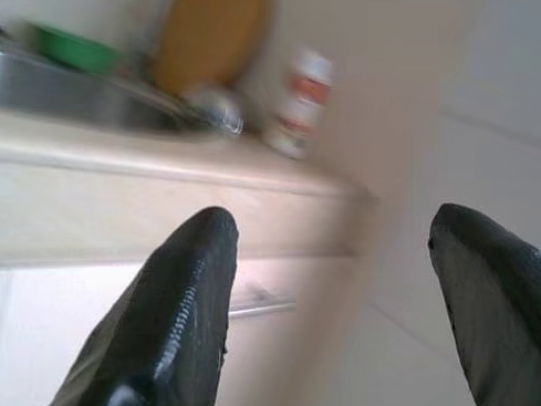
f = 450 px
Which one's further back, the spot at x=274, y=299 or the spot at x=71, y=17? -> the spot at x=71, y=17
Roughly how far is the spot at x=146, y=96 from the spot at x=305, y=365 in the actual scene? -> about 48.3 centimetres
Measure the straight-line distance from the spot at x=71, y=17 to the spot at x=274, y=299. -> about 64.6 centimetres
How far off is the spot at x=305, y=365 from whoever took this picture? -> about 59.5 centimetres
Give the depth of the spot at x=66, y=216 relative to the camera. -> about 31.6 centimetres
